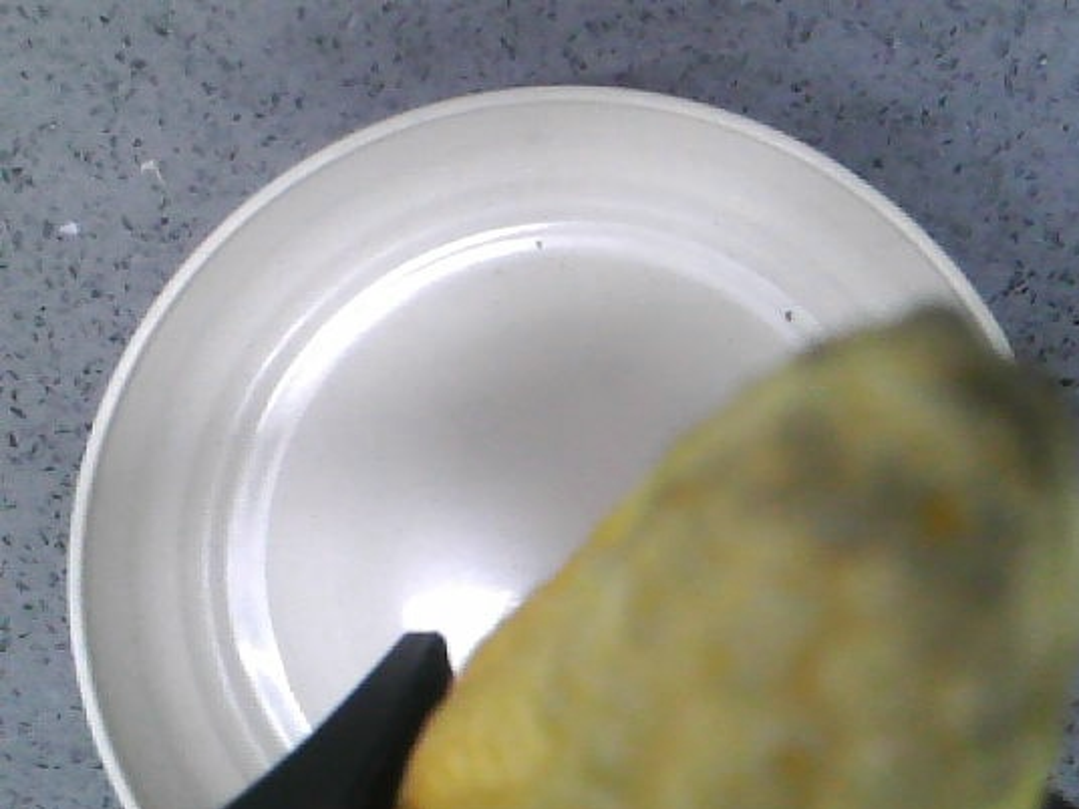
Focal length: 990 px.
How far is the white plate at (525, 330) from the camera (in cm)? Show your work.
Actual size ≈ 17.1 cm
Opposite edges: (71, 599), (821, 155)
Apparent size = √((821 - 71)² + (599 - 155)²) = 872 px
Depth = focal length · actual size / apparent size = 990 · 17.1 / 872 = 19.4 cm
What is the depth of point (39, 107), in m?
0.217
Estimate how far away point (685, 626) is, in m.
0.070
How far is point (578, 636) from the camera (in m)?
0.077
